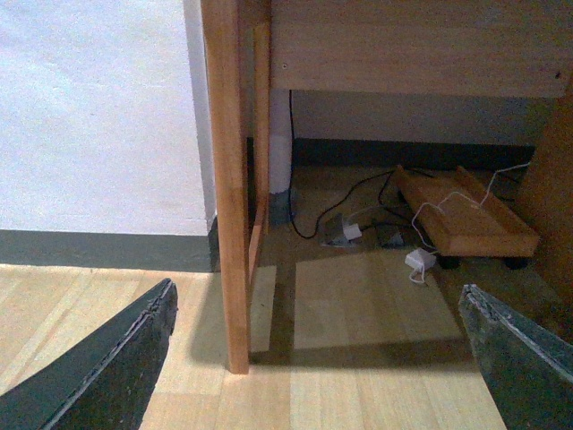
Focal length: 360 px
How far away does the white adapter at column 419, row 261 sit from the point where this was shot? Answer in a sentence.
That's 36.0 in.
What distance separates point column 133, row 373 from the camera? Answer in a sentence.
It's roughly 3.1 in from the lens.
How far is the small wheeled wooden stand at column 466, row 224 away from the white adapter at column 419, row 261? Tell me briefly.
Somewhere around 5.7 in.
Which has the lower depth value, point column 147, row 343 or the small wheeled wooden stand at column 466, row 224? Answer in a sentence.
Point column 147, row 343 is closer to the camera.
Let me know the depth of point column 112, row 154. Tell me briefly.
27.5 in or so.
